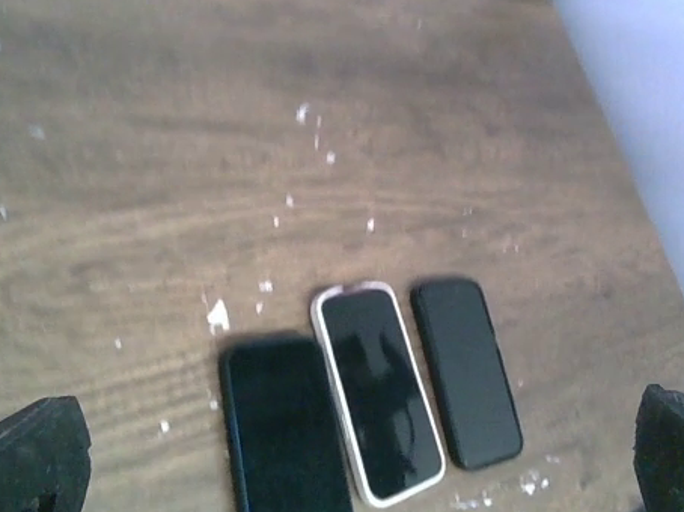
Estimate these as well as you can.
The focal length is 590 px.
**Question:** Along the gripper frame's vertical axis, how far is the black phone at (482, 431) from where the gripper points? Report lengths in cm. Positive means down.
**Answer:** 28.2

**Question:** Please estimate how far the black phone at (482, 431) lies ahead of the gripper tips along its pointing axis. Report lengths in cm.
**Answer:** 28.1

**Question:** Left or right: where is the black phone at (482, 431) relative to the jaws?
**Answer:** right

